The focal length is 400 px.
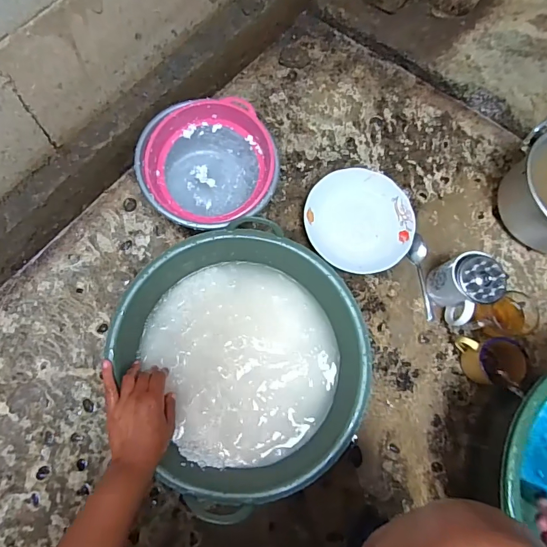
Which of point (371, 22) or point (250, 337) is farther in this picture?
point (371, 22)

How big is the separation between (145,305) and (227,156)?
301mm

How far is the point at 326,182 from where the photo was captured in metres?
0.740

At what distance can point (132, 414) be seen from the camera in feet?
1.634

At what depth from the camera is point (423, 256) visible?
752mm

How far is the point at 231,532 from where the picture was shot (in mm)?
630

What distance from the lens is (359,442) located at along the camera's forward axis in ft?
2.215

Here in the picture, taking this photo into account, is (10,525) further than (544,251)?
No

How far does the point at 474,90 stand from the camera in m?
0.821

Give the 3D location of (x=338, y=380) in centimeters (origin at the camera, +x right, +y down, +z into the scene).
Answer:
(9.0, 15.6, 60.6)

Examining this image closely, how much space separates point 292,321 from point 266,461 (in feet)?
0.661

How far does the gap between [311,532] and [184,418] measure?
270 mm

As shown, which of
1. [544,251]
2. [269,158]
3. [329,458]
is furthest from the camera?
[544,251]

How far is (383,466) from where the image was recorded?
2.207ft

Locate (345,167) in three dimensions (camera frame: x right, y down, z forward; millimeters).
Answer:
(135, -211, 787)

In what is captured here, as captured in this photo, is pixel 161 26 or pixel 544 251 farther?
pixel 544 251

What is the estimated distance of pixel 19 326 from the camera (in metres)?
0.638

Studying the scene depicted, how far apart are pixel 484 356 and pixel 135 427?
589 mm

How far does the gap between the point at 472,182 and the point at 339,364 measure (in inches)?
18.21

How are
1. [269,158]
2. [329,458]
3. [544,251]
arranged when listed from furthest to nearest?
[544,251], [269,158], [329,458]

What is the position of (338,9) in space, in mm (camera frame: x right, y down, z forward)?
(131, -561, 825)

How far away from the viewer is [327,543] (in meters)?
0.637

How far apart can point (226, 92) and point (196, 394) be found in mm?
582
